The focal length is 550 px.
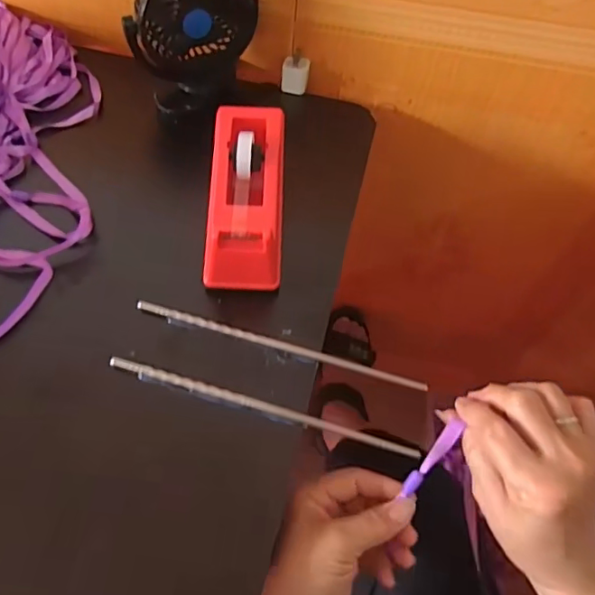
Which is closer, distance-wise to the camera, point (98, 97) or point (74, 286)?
point (74, 286)

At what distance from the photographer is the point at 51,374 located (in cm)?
41.5

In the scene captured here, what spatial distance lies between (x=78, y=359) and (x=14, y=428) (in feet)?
0.208

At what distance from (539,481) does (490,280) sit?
1.777 feet

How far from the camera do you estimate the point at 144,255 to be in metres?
0.472

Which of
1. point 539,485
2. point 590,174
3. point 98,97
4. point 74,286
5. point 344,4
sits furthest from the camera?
point 590,174

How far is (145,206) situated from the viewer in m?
0.504

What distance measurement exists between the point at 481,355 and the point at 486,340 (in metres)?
0.041

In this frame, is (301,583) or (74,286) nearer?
(301,583)

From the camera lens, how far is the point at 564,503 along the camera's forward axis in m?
0.350

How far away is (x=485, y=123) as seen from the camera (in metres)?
0.594

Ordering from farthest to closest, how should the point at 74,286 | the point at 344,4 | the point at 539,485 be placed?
the point at 344,4 → the point at 74,286 → the point at 539,485

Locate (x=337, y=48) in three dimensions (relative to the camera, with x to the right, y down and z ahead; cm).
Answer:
(4.1, -26.1, 54.4)

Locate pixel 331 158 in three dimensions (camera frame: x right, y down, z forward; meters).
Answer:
(0.035, -0.144, 0.551)

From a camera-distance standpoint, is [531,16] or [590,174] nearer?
[531,16]

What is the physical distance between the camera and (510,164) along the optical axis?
0.652m

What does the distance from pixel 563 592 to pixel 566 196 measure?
1.532 feet

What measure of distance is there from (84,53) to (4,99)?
11.3 cm

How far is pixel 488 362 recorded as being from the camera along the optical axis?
1021 millimetres

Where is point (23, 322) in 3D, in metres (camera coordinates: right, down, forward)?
(-0.216, 0.019, 0.419)

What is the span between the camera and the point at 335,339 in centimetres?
97.4

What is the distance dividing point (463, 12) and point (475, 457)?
0.388m

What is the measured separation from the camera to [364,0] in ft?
1.628
